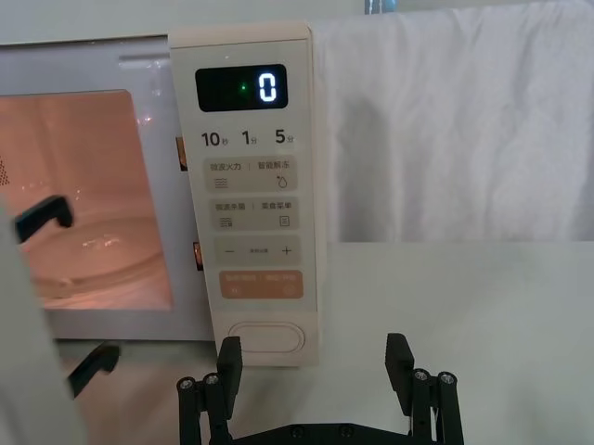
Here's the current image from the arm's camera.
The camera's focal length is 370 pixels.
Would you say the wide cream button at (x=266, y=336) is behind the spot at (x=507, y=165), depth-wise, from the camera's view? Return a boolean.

false

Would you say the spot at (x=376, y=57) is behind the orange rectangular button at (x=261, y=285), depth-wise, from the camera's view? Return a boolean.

true

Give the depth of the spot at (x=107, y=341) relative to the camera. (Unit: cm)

33.1 cm

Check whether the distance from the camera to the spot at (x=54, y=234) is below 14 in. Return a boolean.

false

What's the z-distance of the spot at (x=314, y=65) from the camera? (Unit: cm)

20.9 cm

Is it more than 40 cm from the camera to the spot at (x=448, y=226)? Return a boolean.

true

